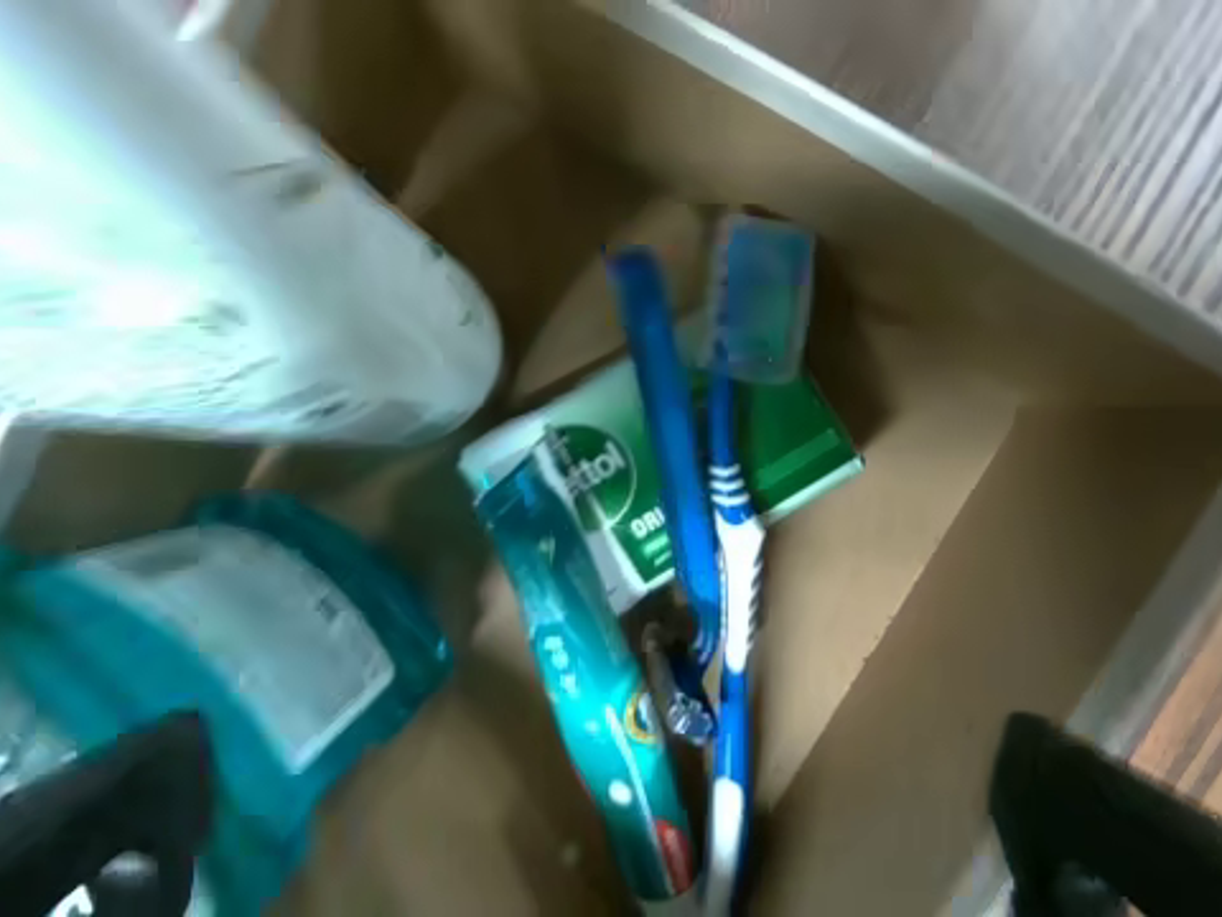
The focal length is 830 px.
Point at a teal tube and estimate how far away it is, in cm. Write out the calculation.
Pixel: (586, 676)
Edge pixels: (548, 694), (636, 662)
Apparent span = sqrt((636 - 548)**2 + (694 - 662)**2) = 94 px
Physical span ~ 2.3 cm
Distance = focal length * physical span / apparent span = 830 * 2.3 / 94 = 20.3 cm
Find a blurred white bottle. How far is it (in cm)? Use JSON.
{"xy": [123, 253], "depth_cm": 7.2}
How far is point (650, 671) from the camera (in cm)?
20.9
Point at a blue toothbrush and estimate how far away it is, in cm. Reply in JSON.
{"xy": [737, 566], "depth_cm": 19.7}
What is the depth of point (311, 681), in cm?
16.2
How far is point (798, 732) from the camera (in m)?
0.233
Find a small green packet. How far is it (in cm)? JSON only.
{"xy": [798, 452], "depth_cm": 20.1}
